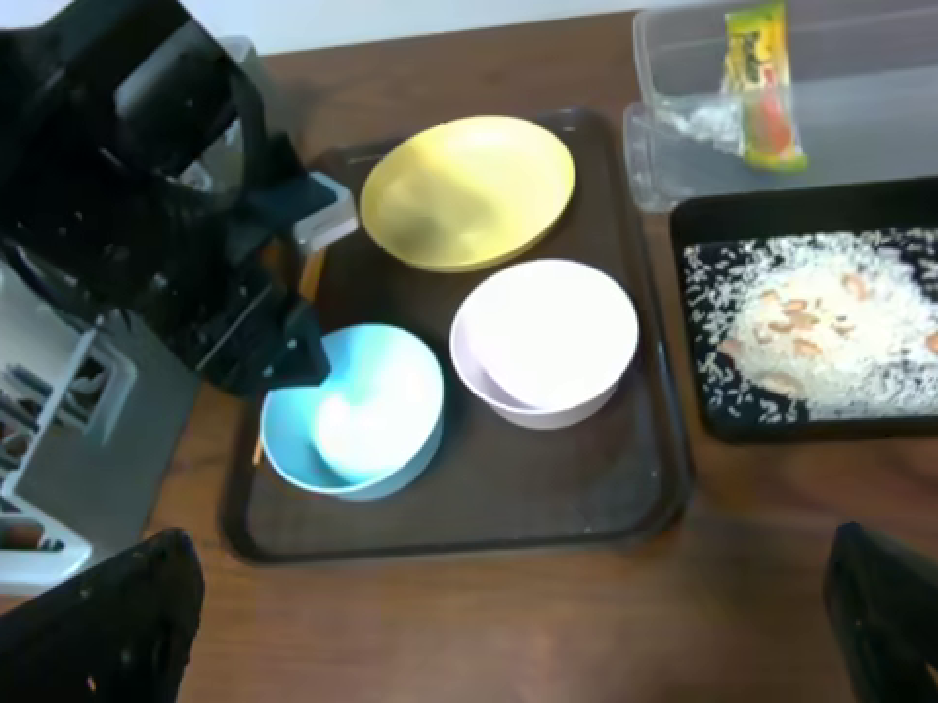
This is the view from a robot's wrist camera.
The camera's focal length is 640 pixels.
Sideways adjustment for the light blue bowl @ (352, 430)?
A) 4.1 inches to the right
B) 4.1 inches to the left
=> B)
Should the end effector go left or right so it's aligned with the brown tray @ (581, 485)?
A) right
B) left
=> A)
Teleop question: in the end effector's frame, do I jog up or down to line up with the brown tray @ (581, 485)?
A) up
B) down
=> B)
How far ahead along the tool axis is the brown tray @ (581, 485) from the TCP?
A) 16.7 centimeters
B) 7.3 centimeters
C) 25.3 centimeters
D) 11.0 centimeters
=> C)
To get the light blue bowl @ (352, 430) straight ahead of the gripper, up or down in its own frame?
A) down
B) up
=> A)
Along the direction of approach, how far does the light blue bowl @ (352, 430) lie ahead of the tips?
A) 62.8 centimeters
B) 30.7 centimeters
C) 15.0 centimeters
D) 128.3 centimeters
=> B)
